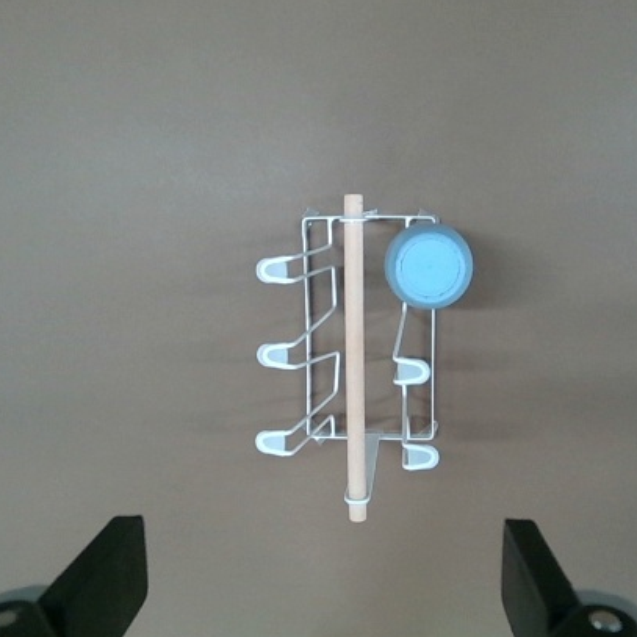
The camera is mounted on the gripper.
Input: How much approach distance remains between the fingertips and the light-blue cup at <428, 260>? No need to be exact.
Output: 29 centimeters
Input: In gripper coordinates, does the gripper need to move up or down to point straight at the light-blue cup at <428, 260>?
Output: up
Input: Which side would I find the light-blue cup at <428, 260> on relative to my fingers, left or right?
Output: right
